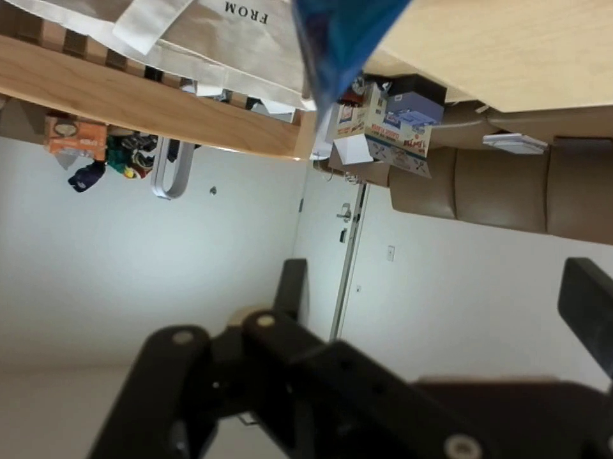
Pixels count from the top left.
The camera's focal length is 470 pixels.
Q1. Nearer to camera: the spot at (106,352), or the spot at (304,342)?
A1. the spot at (304,342)

Q2. what depth is the spot at (355,264) at
A2. 3.95 m

Q3. Now determine: the spot at (242,354) or the spot at (518,43), which is farther from the camera?
A3. the spot at (518,43)

Q4. What's the as-the-crow-flies distance from the spot at (242,354) to the spot at (518,43)?
A4. 0.37 m

Q5. Please tell me the depth of the spot at (165,278) as seen from the camera.
A5. 3.94 m

Q6. Depth reading at the spot at (83,406)?
A6. 3.43 m

